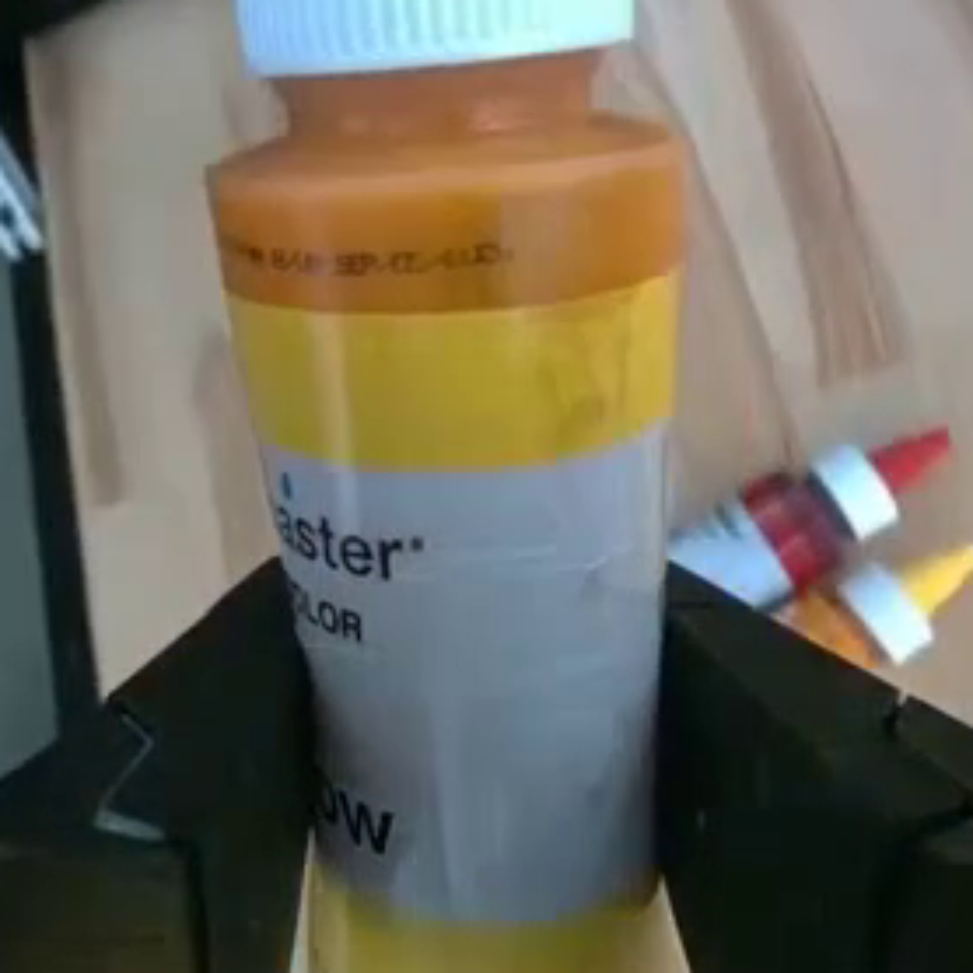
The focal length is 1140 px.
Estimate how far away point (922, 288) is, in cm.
36.7
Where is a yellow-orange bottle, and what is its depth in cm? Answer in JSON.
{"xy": [453, 218], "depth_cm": 6.8}
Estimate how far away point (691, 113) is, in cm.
41.2
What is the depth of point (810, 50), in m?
0.401
